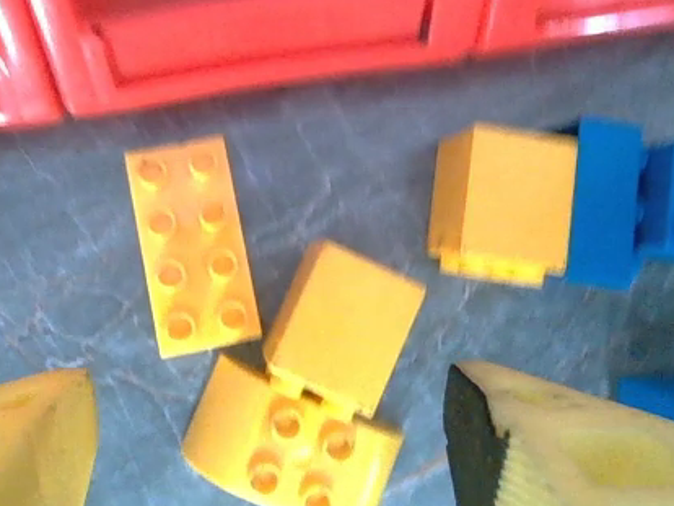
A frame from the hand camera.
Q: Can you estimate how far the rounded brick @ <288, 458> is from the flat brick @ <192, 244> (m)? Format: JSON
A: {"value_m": 0.068}
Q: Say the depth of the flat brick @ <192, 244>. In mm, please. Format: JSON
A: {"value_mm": 198}
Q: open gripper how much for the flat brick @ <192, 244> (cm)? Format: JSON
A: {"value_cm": 3.1}
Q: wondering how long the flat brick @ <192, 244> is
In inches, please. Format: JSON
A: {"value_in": 2.5}
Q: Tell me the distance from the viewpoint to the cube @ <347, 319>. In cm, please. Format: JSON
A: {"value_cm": 17.6}
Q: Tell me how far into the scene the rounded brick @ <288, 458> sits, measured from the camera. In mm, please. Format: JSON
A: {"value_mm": 182}
